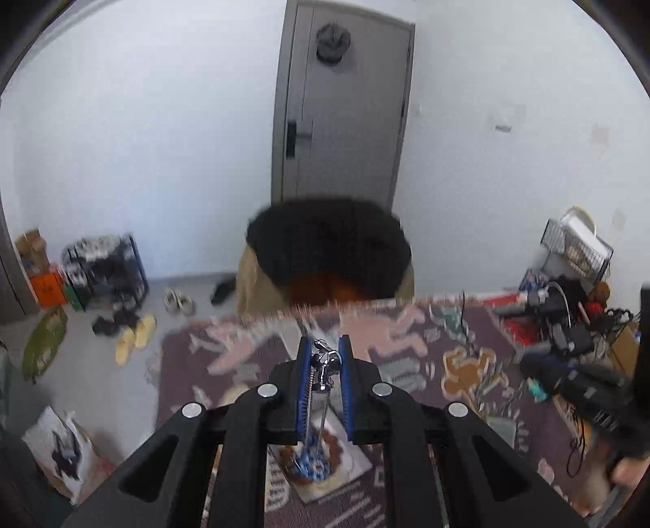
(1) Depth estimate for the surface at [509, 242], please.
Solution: ~34.1 inches
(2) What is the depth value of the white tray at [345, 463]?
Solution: ~11.1 inches
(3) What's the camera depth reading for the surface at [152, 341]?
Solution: ~48.9 inches
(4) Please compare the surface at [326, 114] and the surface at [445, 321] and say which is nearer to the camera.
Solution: the surface at [445, 321]
